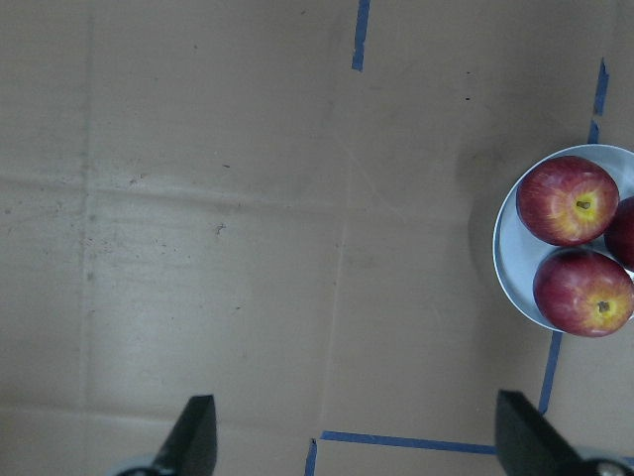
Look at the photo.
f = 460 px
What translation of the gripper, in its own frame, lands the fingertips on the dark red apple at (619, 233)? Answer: 26.4 cm to the right, then 3.8 cm up, then 26.4 cm forward
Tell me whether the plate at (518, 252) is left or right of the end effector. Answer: right
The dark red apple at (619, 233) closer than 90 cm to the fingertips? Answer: yes
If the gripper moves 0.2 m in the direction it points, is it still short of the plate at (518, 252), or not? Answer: yes
